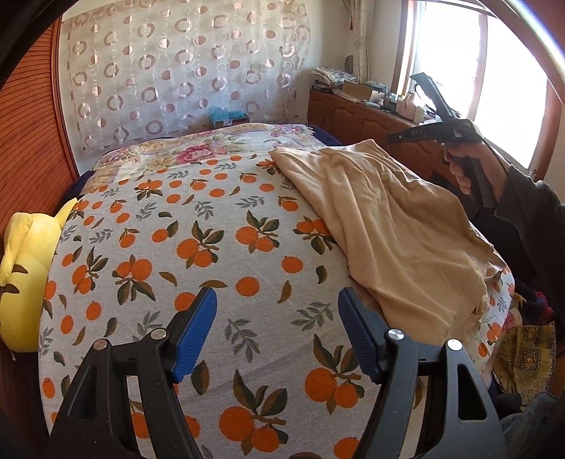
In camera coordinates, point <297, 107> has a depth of 189.3 centimeters.
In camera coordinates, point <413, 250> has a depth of 21.7 centimeters.
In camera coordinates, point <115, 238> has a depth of 20.2 centimeters.
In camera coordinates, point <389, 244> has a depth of 21.5 centimeters.
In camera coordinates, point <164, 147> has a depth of 101.6 centimeters.
